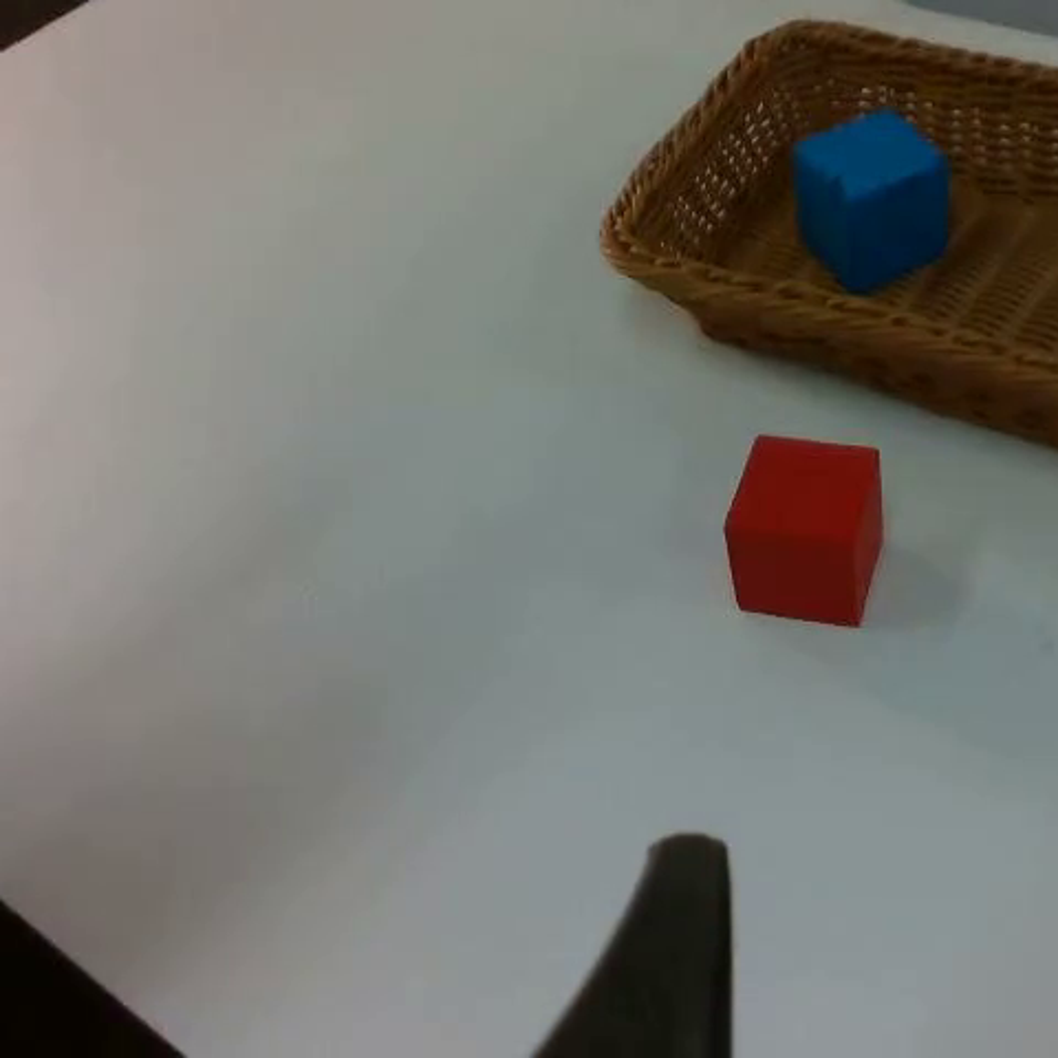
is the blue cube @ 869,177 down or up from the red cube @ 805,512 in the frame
up

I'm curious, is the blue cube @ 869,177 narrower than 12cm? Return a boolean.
true

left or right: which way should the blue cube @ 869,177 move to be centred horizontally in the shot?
left

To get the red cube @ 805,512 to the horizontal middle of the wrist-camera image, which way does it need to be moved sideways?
left

